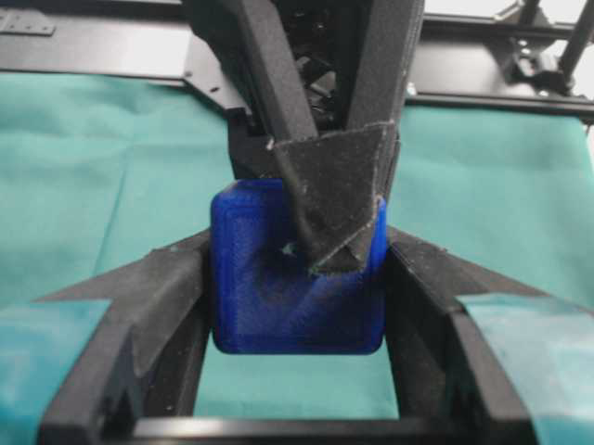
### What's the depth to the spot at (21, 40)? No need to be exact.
Close to 69 centimetres.

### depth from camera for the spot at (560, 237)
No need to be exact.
Estimated at 54 centimetres.

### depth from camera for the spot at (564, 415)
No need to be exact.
It's 8 centimetres away.

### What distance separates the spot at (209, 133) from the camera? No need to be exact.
The depth is 60 centimetres.

